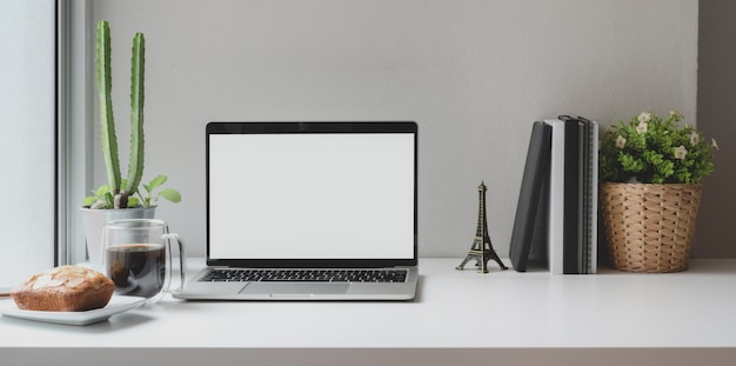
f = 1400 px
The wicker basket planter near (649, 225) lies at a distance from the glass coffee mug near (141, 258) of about 0.71 metres.
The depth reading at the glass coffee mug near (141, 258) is 1.74 metres.
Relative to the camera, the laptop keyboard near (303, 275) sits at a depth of 1.90 metres.
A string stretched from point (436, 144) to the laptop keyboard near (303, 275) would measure 0.33 metres.
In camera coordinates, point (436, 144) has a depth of 2.10 metres.
